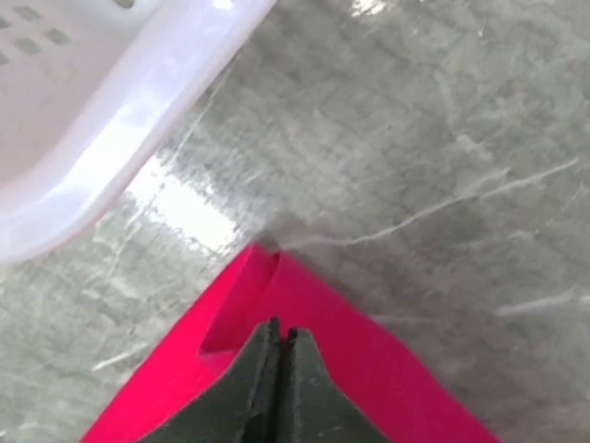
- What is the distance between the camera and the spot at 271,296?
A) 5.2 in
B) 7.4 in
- B) 7.4 in
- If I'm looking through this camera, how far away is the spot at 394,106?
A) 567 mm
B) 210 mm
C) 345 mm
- B) 210 mm
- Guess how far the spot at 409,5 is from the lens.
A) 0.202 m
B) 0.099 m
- A) 0.202 m
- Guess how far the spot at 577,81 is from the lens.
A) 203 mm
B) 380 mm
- A) 203 mm
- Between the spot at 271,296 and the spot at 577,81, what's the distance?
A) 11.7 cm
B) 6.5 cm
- A) 11.7 cm
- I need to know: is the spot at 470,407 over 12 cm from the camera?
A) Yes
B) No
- A) Yes
